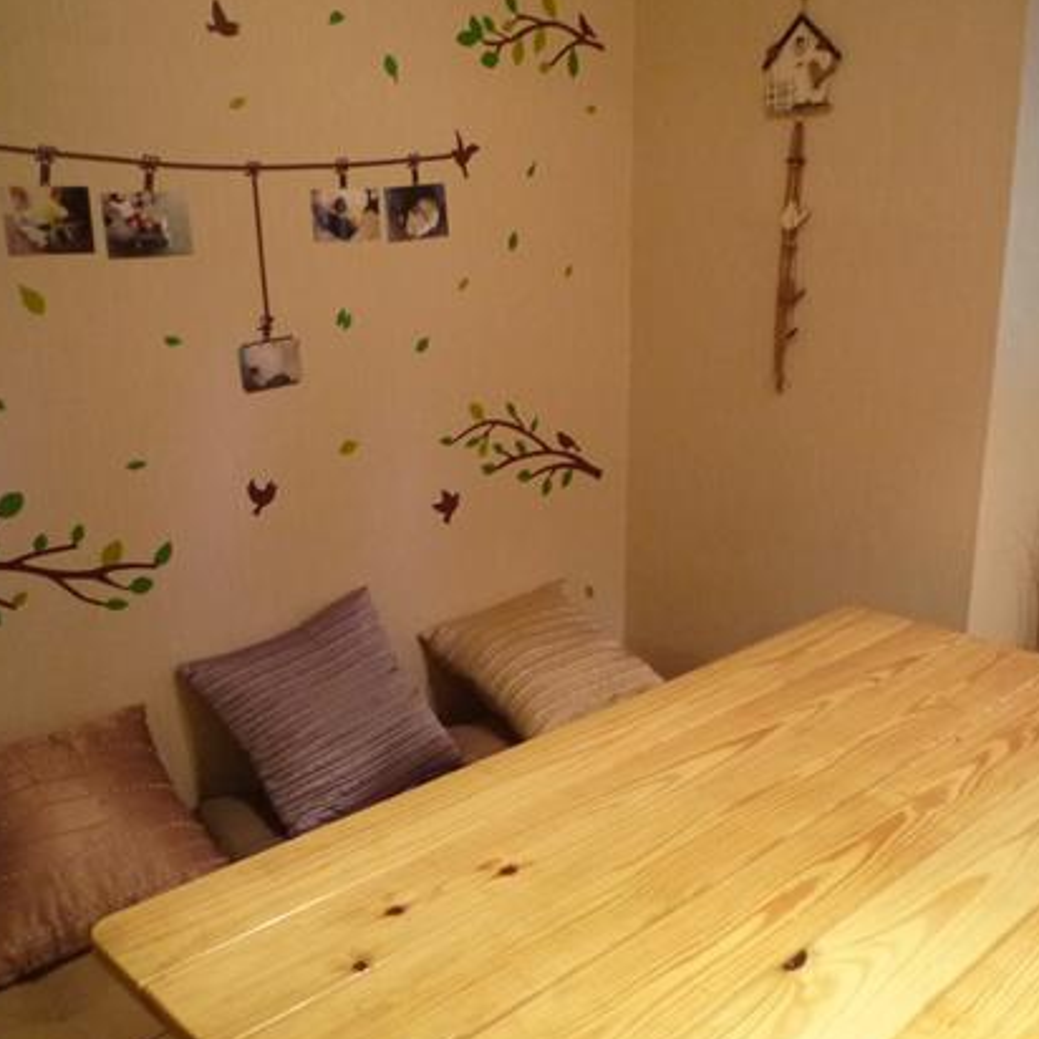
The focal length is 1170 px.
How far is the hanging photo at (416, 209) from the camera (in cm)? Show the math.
Opposite edges: (384, 212), (447, 212)
Actual size ≈ 13.1 cm
Size in the image = 447 - 384 = 63 px
Depth = focal length × actual size / size in the image = 1170 × 13.1 / 63 = 243.3 cm
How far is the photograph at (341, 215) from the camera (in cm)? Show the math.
Opposite edges: (310, 215), (381, 215)
Actual size ≈ 13.8 cm
Size in the image = 381 - 310 = 71 px
Depth = focal length × actual size / size in the image = 1170 × 13.8 / 71 = 227.4 cm
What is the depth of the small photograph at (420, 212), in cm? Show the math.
Opposite edges: (384, 212), (447, 212)
Actual size ≈ 13.1 cm
Size in the image = 447 - 384 = 63 px
Depth = focal length × actual size / size in the image = 1170 × 13.1 / 63 = 243.3 cm
